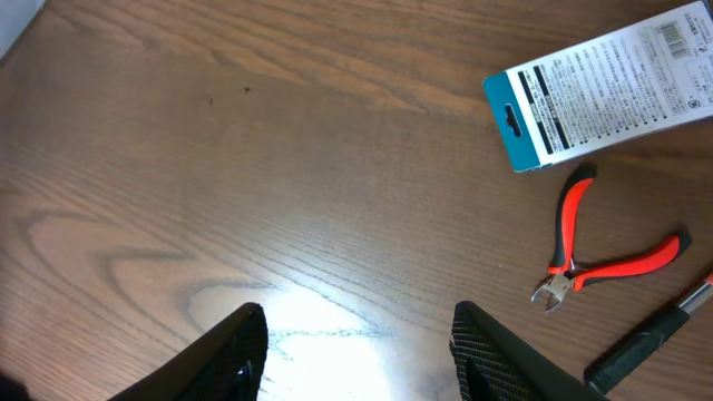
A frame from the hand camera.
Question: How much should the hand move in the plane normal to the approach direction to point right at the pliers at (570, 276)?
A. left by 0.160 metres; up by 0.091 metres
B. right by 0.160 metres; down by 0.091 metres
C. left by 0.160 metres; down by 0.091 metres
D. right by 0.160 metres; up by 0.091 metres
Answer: B

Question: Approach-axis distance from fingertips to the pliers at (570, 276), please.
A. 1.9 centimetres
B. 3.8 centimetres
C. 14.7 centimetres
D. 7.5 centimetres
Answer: C

